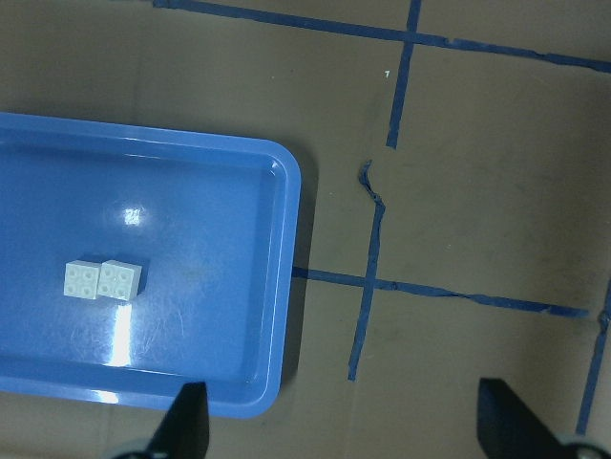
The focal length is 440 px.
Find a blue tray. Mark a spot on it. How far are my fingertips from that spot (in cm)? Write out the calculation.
Where the fingertips would meet: at (340, 389), depth ≈ 16.0 cm
Blue tray: at (196, 207), depth ≈ 44.5 cm
Ahead = object depth - fingertip depth = 44.5 - 16.0 = 28.5 cm
Right of the fingertips ≈ -12.3 cm
Down from the fingertips ≈ -7.9 cm
Total distance = √(ahead² + right² + down²) = √(28.5² + (-12.3)² + (-7.9)²) = 32.0 cm
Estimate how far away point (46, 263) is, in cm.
45.5
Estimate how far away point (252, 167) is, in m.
0.437
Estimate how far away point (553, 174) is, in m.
0.432
